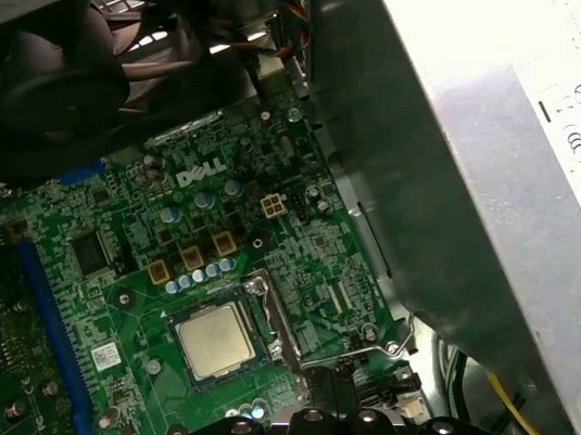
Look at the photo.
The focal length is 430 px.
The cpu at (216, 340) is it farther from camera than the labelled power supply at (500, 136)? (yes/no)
Yes.
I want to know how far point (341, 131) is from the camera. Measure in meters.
0.196 m.
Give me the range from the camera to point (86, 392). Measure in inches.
8.8 in.
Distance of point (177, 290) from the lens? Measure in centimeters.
21.9 cm.
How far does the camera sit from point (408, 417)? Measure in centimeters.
20.3 cm.
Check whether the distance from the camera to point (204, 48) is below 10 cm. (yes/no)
No.
